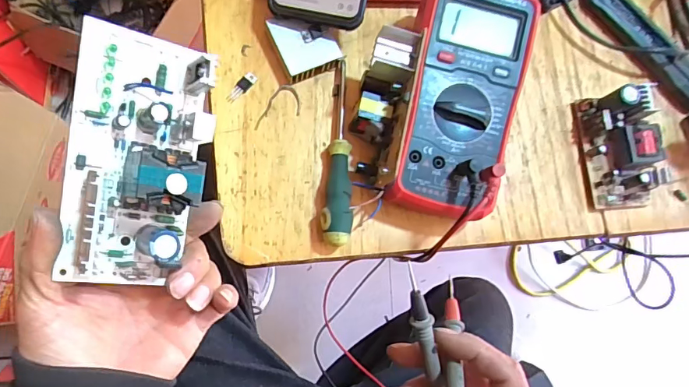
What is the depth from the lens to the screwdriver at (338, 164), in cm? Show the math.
Edge pixels: (338, 61), (338, 247)
Real span across the line of sight ≈ 15.0 cm
Span in the image = 247 − 61 = 186 px
Focal length ≈ 450 px
Depth = focal length × real span / span in the image = 450 × 15.0 / 186 = 36.3 cm
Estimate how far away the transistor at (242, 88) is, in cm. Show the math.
Edge pixels: (228, 99), (255, 75)
Real span across the line of sight ≈ 3.1 cm
Span in the image = √((255 − 228)² + (99 − 75)²) = 36 px
Depth = focal length × real span / span in the image = 450 × 3.1 / 36 = 38.8 cm
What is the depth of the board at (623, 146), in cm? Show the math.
Edge pixels: (615, 89), (642, 207)
Real span across the line of sight ≈ 10.2 cm
Span in the image = √((642 − 615)² + (207 − 89)²) = 121 px
Depth = focal length × real span / span in the image = 450 × 10.2 / 121 = 37.9 cm
